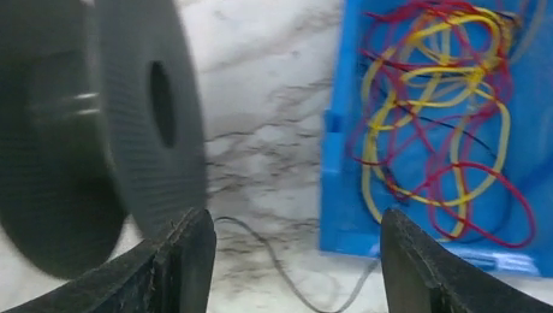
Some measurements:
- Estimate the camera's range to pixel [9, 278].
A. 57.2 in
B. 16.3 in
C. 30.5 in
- B. 16.3 in
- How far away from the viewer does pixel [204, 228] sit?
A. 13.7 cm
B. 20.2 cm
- A. 13.7 cm
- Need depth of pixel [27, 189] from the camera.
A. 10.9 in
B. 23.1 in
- A. 10.9 in
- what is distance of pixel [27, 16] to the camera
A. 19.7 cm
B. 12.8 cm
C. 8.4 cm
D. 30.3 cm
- D. 30.3 cm
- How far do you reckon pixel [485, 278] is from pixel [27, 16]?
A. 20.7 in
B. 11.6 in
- B. 11.6 in
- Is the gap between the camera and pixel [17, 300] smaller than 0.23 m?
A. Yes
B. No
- B. No
